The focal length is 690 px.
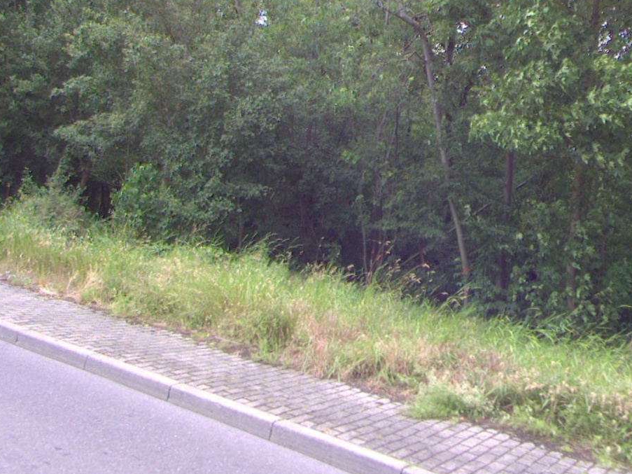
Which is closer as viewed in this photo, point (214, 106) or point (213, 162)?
point (214, 106)

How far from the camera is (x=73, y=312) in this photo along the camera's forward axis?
7.52 m

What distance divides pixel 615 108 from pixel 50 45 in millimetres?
14003

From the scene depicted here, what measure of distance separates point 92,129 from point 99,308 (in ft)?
37.2

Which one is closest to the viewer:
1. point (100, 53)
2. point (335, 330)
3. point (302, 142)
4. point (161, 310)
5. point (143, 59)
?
point (335, 330)

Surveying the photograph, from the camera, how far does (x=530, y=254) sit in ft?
41.3

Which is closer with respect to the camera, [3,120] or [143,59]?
[143,59]

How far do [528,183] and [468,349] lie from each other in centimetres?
1184

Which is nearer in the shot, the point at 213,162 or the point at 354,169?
the point at 213,162

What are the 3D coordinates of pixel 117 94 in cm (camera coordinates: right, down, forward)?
(-481, -336, 1763)

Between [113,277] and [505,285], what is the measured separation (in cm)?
835

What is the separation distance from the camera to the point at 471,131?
12522 mm

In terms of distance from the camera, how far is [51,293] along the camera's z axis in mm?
8383

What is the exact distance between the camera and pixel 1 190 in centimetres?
2084

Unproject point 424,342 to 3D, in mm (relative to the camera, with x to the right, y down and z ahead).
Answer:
(1064, 981, 6623)

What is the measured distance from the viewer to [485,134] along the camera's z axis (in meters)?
10.4

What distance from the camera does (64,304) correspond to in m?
8.04

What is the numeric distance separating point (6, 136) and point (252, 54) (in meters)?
8.57

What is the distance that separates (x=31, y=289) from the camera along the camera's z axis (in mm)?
8729

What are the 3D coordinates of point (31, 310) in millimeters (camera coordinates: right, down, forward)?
(-2879, 720, 7501)

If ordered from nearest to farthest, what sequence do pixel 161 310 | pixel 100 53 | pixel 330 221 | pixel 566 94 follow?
pixel 161 310 < pixel 566 94 < pixel 100 53 < pixel 330 221

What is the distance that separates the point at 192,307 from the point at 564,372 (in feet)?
12.6

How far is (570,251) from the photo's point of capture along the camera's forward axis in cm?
1079
